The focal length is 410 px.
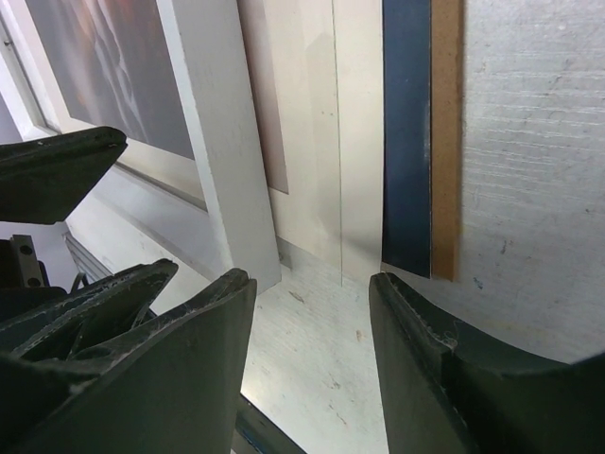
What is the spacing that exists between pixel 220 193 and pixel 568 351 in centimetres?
13.4

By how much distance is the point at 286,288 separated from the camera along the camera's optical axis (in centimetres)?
22.0

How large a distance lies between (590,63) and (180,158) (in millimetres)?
207

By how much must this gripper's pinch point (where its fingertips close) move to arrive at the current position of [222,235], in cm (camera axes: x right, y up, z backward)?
(-3.8, 1.4, -3.4)

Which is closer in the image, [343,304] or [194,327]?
[194,327]

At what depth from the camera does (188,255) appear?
0.745ft

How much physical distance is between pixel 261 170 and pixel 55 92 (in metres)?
0.315

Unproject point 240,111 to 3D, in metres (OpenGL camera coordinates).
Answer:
(-0.025, 0.046, -0.165)

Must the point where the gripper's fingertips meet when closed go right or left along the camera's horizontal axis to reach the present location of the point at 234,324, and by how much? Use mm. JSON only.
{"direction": "left", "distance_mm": 22}

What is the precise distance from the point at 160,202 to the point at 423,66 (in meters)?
0.195

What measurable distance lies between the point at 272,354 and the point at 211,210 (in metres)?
0.130

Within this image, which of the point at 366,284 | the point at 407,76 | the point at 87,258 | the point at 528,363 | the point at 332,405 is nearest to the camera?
the point at 528,363

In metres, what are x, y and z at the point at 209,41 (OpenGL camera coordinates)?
(-0.034, 0.067, -0.149)

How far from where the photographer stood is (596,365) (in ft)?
0.117

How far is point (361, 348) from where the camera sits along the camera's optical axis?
0.191 meters

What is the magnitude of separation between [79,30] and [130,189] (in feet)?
0.363

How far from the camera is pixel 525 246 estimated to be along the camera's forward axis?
109mm

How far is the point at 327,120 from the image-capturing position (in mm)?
145

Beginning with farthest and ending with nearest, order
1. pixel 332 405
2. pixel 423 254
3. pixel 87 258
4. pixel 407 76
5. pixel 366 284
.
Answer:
pixel 87 258 → pixel 332 405 → pixel 366 284 → pixel 423 254 → pixel 407 76

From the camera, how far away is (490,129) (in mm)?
104

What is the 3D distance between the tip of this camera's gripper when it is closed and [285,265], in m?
0.062

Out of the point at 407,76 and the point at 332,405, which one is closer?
the point at 407,76

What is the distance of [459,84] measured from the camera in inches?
4.12

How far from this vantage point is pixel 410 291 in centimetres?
11.4

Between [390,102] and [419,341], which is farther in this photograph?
[390,102]

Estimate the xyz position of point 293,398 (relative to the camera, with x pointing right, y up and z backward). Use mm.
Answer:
(-6, -116, -277)

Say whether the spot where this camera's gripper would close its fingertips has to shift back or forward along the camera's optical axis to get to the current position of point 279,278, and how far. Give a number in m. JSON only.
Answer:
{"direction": "forward", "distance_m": 0.058}
